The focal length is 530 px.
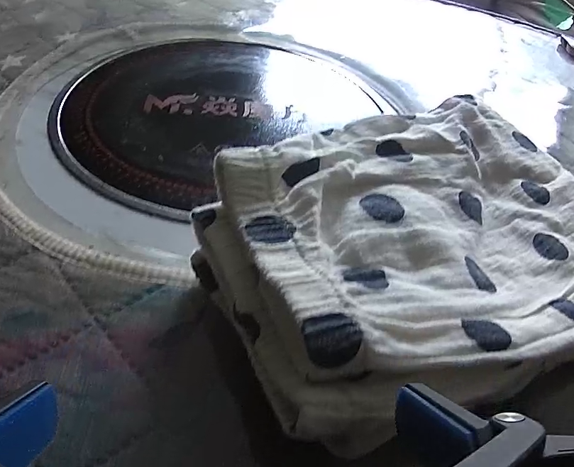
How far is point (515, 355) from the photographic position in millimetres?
177

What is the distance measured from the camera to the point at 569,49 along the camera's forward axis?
0.604 m

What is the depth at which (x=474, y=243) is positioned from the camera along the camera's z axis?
0.792 ft

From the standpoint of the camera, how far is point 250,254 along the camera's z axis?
191mm

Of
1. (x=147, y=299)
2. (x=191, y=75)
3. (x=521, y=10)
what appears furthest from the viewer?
(x=521, y=10)

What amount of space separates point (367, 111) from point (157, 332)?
0.240 meters

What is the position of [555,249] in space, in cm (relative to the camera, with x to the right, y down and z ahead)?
(14.1, 0.7, 25.0)

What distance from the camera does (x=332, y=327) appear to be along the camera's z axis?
0.161 m

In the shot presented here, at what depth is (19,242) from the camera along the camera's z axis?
235 millimetres

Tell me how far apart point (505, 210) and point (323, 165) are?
11.2cm

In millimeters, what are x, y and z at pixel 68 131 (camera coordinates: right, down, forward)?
(-138, -67, 313)

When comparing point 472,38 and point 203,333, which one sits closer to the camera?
point 203,333

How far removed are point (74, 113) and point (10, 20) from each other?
0.208m

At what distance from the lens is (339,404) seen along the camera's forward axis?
0.157 meters

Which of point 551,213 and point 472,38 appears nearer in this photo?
point 551,213

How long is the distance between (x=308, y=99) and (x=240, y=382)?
0.788 ft

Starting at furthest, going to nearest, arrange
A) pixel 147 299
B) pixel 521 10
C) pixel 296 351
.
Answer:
pixel 521 10 > pixel 147 299 > pixel 296 351

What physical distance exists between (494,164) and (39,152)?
0.898ft

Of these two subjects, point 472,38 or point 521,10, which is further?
point 521,10

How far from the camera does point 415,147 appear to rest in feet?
0.912

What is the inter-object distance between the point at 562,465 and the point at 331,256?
0.128 meters

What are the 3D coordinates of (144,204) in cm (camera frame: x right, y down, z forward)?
(-7.5, -1.6, 27.3)

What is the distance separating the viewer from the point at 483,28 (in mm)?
591
